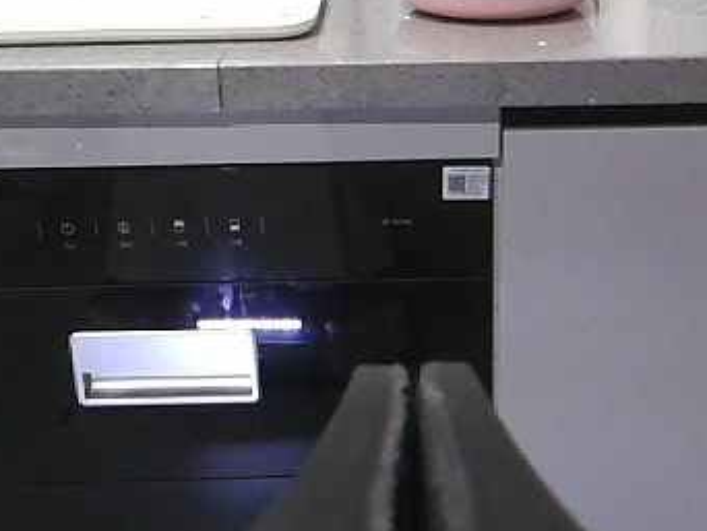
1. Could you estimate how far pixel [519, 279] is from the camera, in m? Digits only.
0.884
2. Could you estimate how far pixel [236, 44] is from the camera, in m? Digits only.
0.867
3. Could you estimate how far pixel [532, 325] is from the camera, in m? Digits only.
0.902
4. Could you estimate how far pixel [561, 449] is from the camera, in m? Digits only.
0.958
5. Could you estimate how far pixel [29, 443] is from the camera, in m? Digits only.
0.987
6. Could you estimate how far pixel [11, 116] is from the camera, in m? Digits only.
0.842
